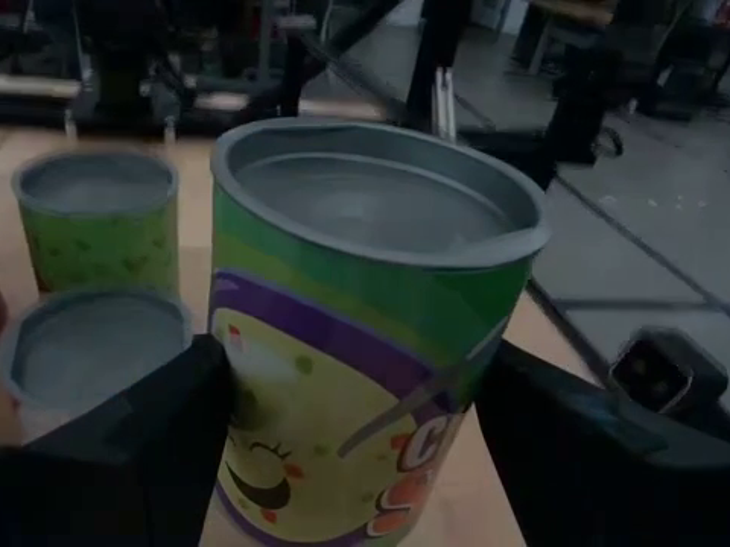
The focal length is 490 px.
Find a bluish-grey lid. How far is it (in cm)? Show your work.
Position in the image: (88, 342)
Edge pixels: (9, 388), (164, 298)
Span in pixels = √((164 - 9)² + (388 - 298)²) = 179 px
Physical span ≈ 6.0 cm
Depth = focal length × physical span / span in pixels = 490 × 6.0 / 179 = 16.4 cm
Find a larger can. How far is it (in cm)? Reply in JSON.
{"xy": [382, 234], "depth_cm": 11.5}
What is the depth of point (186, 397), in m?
0.07
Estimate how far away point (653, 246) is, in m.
2.12
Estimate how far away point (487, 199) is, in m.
0.11
